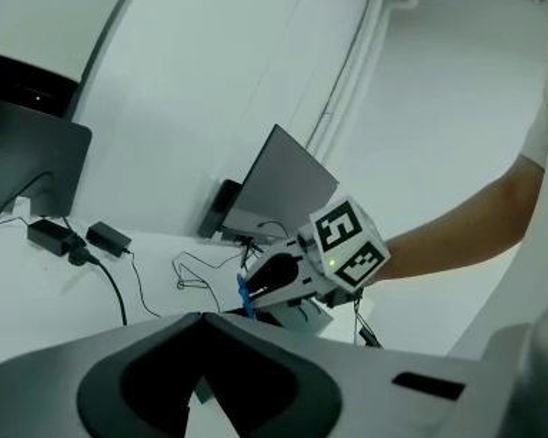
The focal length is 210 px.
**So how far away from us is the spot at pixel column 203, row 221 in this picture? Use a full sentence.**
Relative to the camera, the spot at pixel column 203, row 221 sits at a depth of 0.734m.

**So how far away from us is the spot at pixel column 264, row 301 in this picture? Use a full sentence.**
Relative to the camera, the spot at pixel column 264, row 301 sits at a depth of 0.280m.

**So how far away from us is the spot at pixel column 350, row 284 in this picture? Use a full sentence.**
Relative to the camera, the spot at pixel column 350, row 284 sits at a depth of 0.259m.

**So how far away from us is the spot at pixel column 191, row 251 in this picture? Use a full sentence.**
Relative to the camera, the spot at pixel column 191, row 251 sits at a depth of 0.655m.

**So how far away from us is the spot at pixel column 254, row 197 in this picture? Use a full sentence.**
Relative to the camera, the spot at pixel column 254, row 197 sits at a depth of 0.698m.

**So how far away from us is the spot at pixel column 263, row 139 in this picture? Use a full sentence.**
Relative to the camera, the spot at pixel column 263, row 139 sits at a depth of 0.944m.

